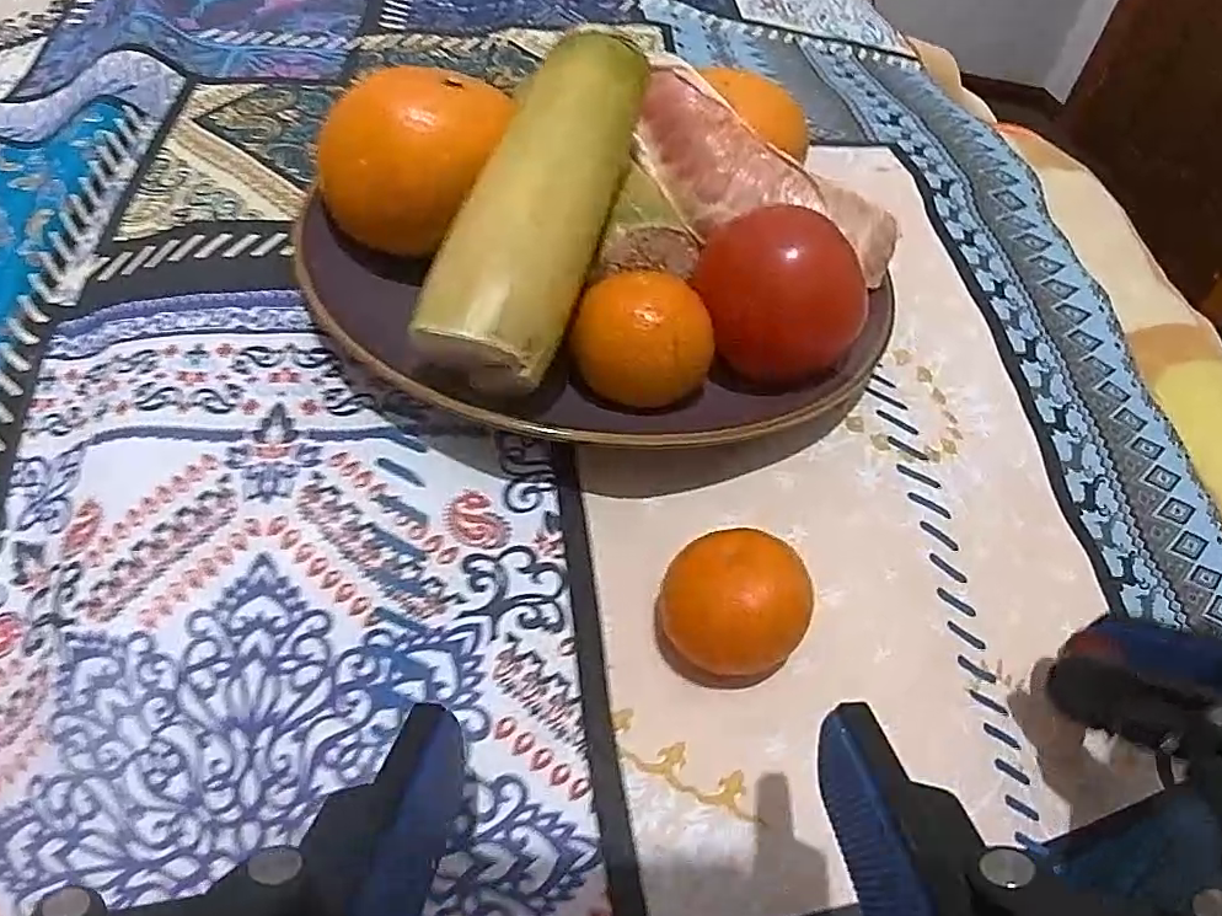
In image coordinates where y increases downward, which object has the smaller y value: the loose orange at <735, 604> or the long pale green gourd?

The long pale green gourd.

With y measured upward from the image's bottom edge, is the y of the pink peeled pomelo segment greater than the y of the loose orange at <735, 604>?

Yes.

